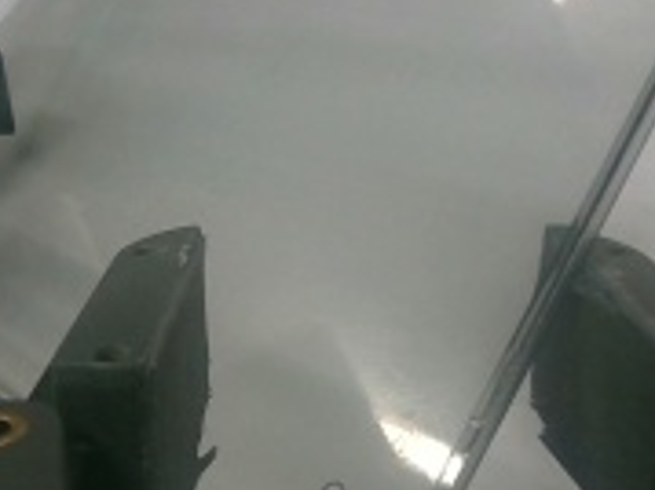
<question>Is the spot at pixel column 634, row 382 nearer to the point the photo was taken from than the spot at pixel column 616, row 71? (Y/N)</question>
<answer>Y</answer>
<question>How much farther into the scene does the spot at pixel column 287, row 217 lie than the spot at pixel column 426, row 265? No need to be exact. Spell it out.</question>
<answer>one inch</answer>
<question>the depth at the spot at pixel column 411, row 272? No need to be exact. Spell it out.</question>
<answer>five inches</answer>
<question>How far back from the lens is the spot at pixel column 261, row 20? No need to be exact. Spell it out.</question>
<answer>eight inches</answer>
